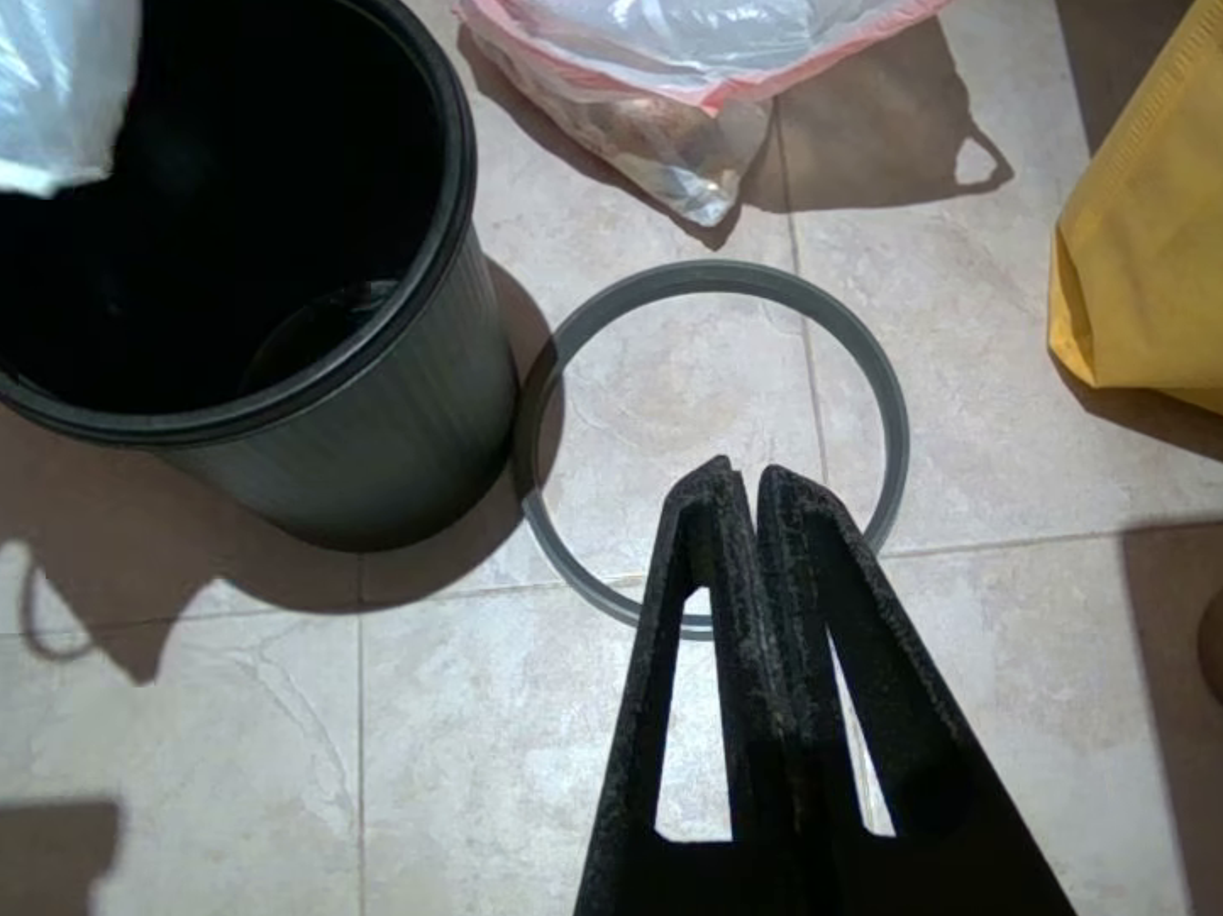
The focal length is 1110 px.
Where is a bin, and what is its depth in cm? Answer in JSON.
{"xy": [349, 439], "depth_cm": 52.3}
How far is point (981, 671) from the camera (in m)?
0.666
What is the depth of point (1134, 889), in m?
0.635
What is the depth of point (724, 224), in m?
0.750
